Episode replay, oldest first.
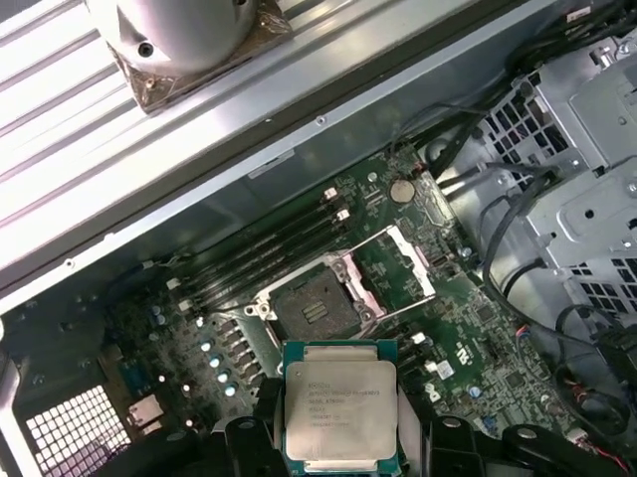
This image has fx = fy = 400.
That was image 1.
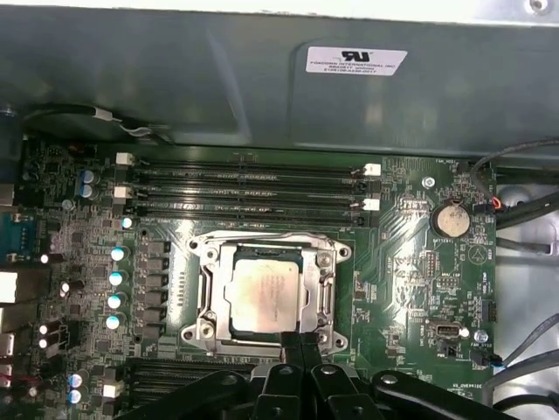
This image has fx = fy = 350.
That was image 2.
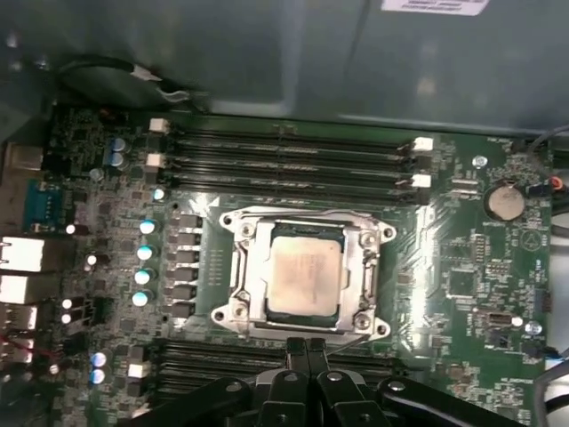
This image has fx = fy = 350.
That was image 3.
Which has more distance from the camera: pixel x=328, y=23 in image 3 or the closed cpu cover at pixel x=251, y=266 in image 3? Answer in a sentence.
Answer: I'd go with the closed cpu cover at pixel x=251, y=266 in image 3.
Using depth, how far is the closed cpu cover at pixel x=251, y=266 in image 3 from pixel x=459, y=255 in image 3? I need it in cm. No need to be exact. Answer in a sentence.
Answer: It comes to 12 centimetres.
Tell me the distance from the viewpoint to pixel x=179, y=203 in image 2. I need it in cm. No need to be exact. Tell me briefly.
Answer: About 22 centimetres.
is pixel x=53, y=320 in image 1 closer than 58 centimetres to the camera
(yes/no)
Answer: Yes
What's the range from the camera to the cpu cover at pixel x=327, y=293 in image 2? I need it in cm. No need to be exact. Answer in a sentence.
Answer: It's about 21 centimetres away.
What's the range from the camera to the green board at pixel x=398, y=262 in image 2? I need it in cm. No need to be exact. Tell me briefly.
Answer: About 22 centimetres.
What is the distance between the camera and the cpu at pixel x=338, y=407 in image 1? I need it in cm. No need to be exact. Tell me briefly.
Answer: Close to 15 centimetres.
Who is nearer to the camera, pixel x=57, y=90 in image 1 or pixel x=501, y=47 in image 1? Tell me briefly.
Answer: Pixel x=501, y=47 in image 1.
